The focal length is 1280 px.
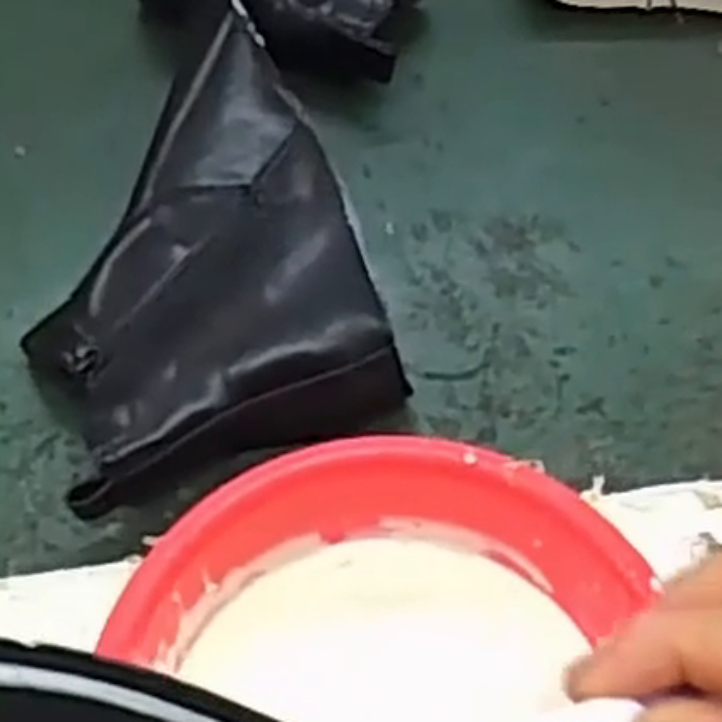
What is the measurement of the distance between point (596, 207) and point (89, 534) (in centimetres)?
30.0

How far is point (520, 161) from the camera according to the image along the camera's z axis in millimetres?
674

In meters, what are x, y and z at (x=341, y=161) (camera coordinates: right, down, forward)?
(-0.010, -0.105, 0.671)

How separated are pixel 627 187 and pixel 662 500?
0.202 metres

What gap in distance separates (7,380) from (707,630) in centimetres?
40.0

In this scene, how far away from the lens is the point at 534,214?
652 millimetres

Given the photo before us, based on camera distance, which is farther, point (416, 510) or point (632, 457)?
point (632, 457)

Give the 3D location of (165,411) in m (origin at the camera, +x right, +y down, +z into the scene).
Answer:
(-0.081, 0.021, 0.538)

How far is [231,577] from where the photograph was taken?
1.508 ft

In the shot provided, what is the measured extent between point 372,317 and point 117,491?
0.129 m

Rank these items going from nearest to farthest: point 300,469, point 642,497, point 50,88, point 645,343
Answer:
point 300,469 < point 642,497 < point 645,343 < point 50,88

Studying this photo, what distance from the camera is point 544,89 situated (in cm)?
70.5

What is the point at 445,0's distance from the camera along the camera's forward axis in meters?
0.745

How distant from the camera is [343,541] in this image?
479mm

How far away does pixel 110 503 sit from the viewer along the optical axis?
0.538 meters

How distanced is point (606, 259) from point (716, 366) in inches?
3.07

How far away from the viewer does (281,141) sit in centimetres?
57.5

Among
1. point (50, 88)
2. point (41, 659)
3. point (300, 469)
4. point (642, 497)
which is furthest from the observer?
point (50, 88)

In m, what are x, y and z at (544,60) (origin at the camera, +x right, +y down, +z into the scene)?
(0.105, -0.172, 0.720)

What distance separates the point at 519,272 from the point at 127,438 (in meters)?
0.214

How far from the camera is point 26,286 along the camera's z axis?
2.042 feet

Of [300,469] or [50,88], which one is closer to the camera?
[300,469]

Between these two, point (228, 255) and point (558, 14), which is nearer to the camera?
point (228, 255)
